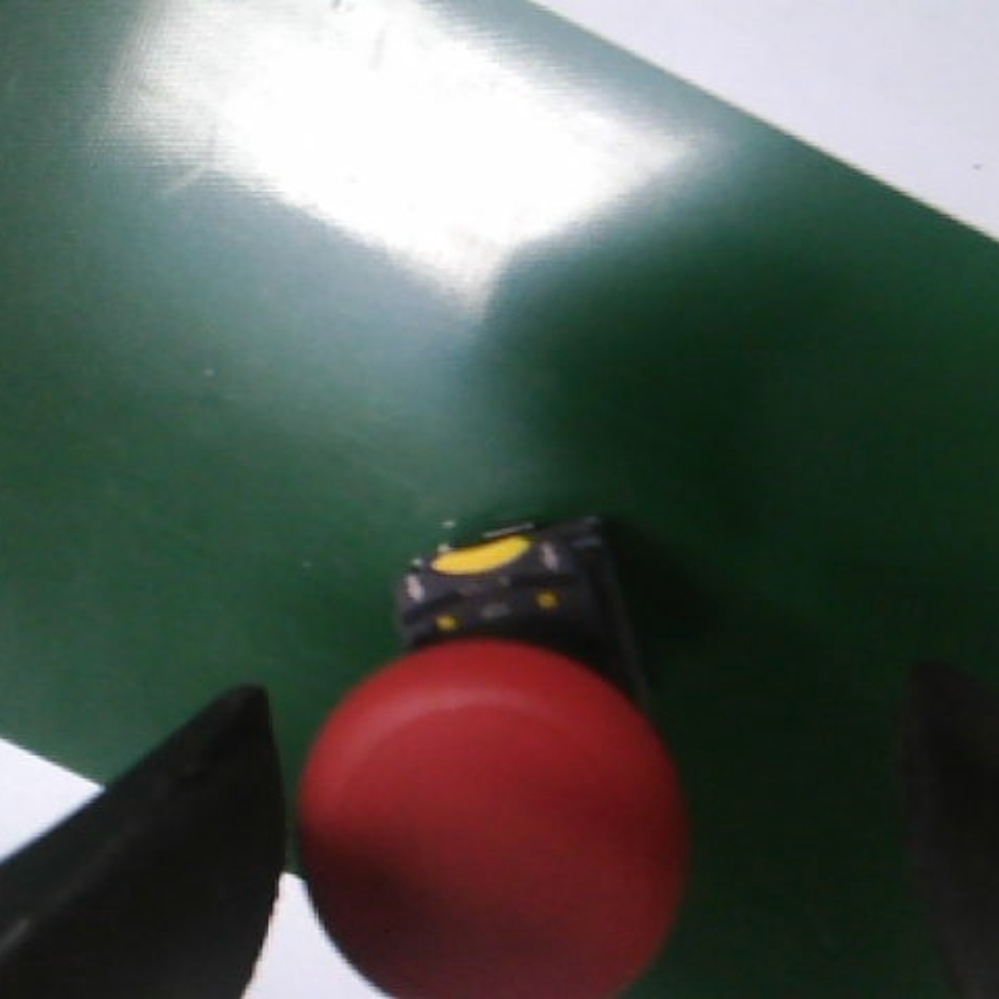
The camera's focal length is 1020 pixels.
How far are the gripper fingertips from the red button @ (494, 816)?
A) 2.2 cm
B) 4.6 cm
A
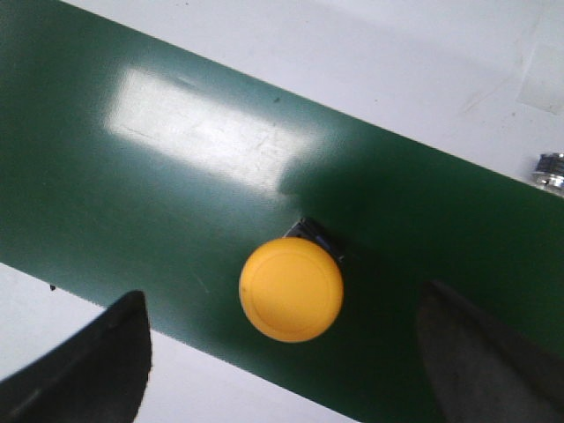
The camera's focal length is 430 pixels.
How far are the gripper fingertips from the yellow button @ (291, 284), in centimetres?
2.4 cm.
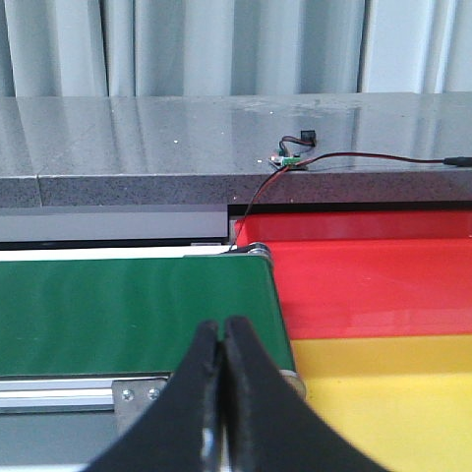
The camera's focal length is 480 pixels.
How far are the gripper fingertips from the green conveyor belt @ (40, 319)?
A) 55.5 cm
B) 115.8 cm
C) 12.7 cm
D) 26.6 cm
D
